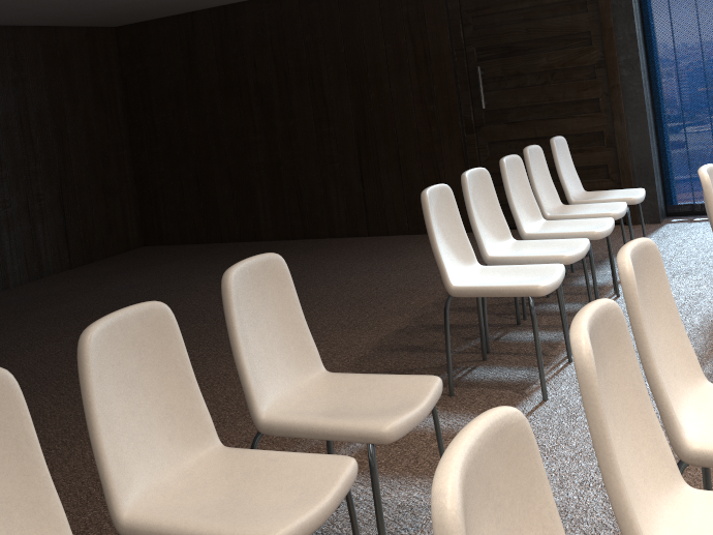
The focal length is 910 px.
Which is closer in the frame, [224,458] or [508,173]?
[224,458]

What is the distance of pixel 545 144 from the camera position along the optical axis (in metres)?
7.92

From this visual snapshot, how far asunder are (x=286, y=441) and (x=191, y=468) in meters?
1.46

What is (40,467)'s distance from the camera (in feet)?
6.69

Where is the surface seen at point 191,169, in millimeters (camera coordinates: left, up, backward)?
(1758, 1035, -9574)

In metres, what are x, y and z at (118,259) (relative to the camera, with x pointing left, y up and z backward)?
(2.46, 0.08, -9.38)

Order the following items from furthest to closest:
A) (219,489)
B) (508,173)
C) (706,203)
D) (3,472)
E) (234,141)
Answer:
(234,141) > (508,173) > (706,203) > (219,489) > (3,472)

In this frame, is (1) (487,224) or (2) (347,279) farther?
(2) (347,279)

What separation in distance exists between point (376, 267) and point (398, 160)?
159cm

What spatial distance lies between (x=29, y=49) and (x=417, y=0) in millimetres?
3826

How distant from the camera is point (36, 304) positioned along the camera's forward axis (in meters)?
7.46

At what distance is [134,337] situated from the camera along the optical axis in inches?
93.8

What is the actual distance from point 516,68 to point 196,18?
343cm

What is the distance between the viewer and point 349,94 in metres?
8.56

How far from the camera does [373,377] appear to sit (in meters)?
2.99

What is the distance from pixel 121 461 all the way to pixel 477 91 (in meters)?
6.35

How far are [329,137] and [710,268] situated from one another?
398 cm

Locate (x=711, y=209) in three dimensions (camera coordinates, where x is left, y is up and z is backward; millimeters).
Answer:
(-1366, 230, -3586)

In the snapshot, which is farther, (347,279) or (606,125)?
(606,125)

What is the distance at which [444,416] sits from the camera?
12.9ft

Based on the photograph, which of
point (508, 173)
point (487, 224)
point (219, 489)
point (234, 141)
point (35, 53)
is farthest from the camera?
point (234, 141)

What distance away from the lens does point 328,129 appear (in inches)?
344

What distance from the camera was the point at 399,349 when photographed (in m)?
4.98
